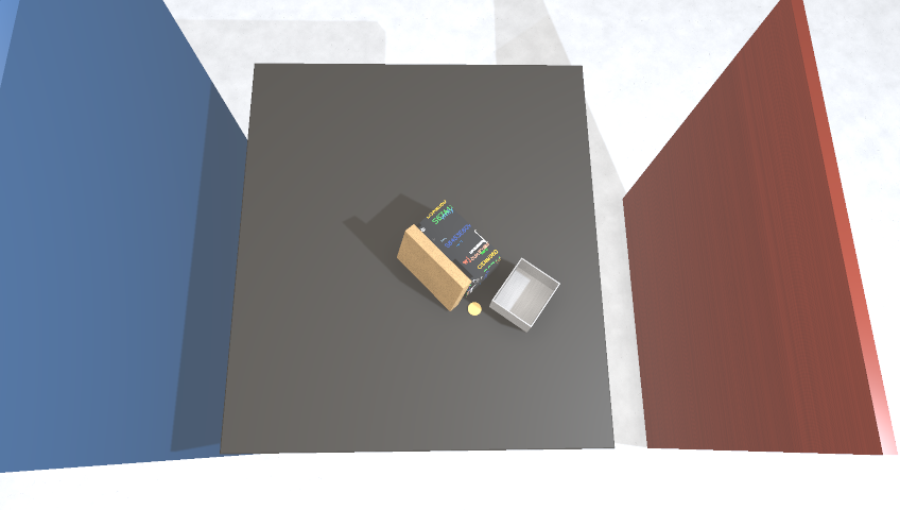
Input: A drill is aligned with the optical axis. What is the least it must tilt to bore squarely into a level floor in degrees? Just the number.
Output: 17
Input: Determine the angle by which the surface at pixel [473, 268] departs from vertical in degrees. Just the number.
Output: 90
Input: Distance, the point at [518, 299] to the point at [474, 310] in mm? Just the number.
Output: 77
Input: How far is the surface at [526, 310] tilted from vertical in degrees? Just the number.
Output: 90
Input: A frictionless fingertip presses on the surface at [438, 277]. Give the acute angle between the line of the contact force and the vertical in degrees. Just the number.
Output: 75
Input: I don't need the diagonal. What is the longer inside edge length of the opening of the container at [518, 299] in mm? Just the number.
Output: 85
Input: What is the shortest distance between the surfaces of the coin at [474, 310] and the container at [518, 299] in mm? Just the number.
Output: 14
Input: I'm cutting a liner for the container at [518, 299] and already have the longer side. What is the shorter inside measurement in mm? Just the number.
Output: 72
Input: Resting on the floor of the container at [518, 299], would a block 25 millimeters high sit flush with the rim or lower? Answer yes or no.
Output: Yes
